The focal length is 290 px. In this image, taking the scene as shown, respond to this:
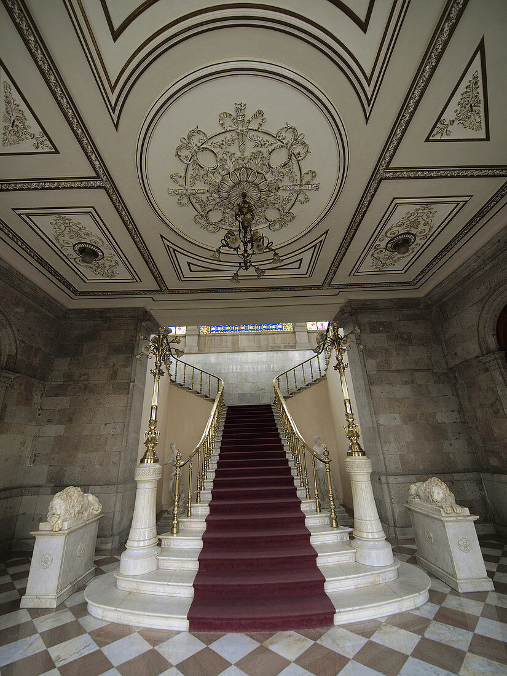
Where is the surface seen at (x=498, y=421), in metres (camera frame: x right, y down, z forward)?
(3.83, 1.31, 4.50)

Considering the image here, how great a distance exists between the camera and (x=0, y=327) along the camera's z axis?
447 cm

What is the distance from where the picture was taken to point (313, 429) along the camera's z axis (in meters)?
8.08

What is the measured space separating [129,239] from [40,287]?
226 cm

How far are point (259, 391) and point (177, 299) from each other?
18.4 ft

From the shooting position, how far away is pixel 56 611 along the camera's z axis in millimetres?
2676

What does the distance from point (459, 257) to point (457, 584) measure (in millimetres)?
4545

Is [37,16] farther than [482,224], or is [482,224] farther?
[482,224]

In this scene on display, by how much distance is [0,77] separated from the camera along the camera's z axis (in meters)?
2.37

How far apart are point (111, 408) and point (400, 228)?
224 inches

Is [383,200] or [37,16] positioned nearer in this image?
[37,16]

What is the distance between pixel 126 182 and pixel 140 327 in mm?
3157

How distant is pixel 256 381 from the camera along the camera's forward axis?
10578mm

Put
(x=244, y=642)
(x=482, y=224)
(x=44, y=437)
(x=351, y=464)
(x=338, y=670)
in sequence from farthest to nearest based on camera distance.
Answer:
(x=44, y=437) > (x=482, y=224) > (x=351, y=464) > (x=244, y=642) > (x=338, y=670)

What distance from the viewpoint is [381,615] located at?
2422mm

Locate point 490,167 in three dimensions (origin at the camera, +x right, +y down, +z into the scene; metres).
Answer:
(2.79, -2.00, 3.38)

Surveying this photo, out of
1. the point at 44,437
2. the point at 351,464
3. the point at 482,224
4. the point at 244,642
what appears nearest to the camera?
the point at 244,642

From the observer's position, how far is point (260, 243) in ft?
10.8

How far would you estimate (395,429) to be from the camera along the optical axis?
508cm

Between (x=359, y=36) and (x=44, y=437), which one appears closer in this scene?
(x=359, y=36)

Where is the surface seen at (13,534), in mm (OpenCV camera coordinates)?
(-3800, 3115, 4551)

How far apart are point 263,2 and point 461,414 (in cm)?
616

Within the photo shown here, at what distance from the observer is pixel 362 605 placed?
95.2 inches
